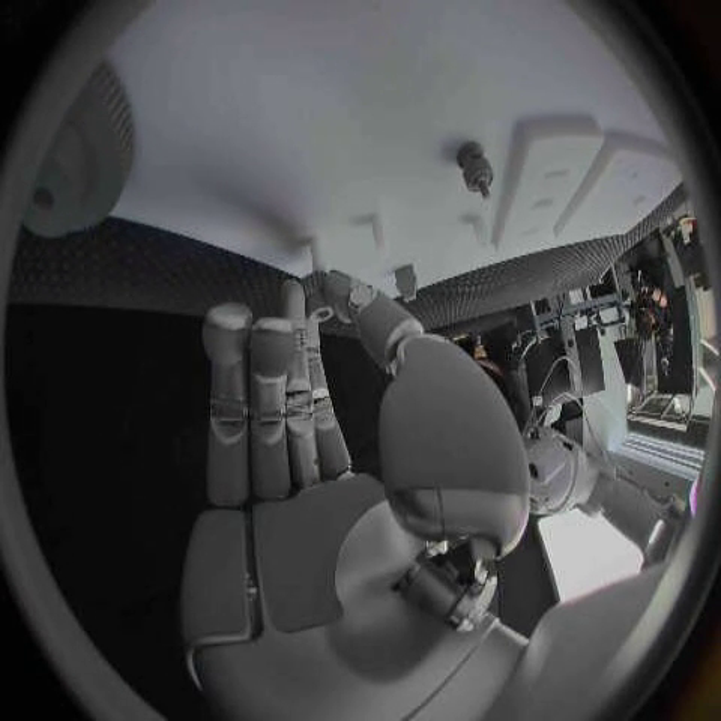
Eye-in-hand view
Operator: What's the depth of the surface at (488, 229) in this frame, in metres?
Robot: 0.126 metres.
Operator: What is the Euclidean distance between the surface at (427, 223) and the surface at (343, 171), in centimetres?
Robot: 6.9 centimetres.
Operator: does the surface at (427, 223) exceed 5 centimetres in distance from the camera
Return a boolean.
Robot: True
